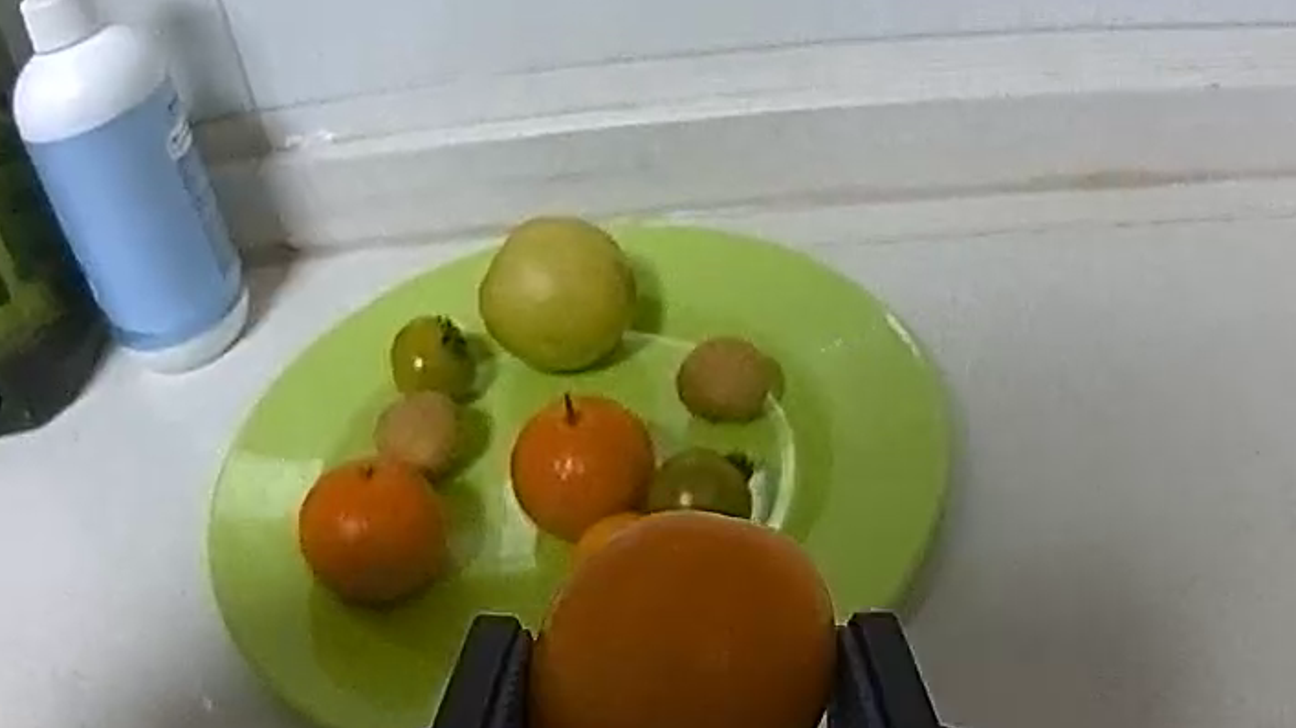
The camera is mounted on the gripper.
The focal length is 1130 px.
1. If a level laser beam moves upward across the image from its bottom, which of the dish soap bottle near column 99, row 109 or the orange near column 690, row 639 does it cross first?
the orange
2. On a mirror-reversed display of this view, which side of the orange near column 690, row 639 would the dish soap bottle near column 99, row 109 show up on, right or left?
right
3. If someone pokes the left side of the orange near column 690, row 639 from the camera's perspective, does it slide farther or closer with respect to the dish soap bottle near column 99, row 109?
farther
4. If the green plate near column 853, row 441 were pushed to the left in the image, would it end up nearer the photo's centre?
yes
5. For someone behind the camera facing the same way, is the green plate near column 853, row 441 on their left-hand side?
no
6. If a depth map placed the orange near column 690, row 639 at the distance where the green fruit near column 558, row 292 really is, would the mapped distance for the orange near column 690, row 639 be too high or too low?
too high
